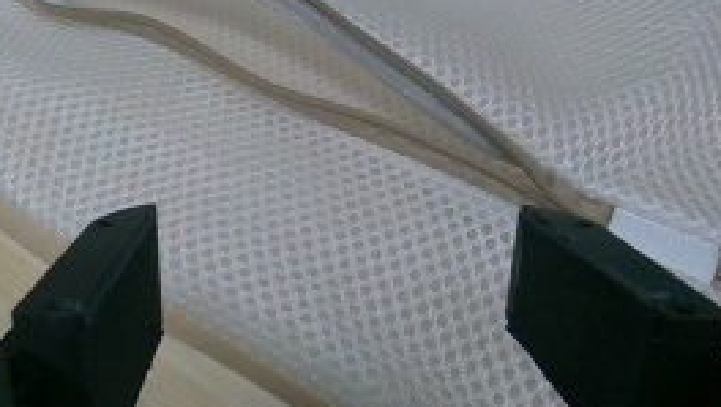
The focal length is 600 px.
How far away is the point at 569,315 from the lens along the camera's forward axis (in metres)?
0.086

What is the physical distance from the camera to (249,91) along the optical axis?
0.180 metres

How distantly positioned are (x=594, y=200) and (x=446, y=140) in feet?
0.133

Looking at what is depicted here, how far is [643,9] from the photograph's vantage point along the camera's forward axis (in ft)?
0.675

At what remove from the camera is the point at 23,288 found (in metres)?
0.146

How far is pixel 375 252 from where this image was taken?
0.151 m

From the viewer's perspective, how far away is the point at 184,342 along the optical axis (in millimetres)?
141

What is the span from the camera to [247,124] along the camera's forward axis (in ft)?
0.567

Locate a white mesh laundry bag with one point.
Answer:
(468,31)

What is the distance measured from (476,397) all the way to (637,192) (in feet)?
0.227

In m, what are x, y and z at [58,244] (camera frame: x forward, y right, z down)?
(0.150, -0.081, 0.011)

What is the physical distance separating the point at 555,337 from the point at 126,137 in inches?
5.05

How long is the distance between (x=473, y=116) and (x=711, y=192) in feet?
0.204

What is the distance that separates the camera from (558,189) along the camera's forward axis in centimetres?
16.2

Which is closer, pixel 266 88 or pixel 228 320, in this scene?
pixel 228 320

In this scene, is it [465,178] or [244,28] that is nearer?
[465,178]

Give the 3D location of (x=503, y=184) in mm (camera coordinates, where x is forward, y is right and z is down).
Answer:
(164, 37, -5)

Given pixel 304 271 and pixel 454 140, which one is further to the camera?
pixel 454 140
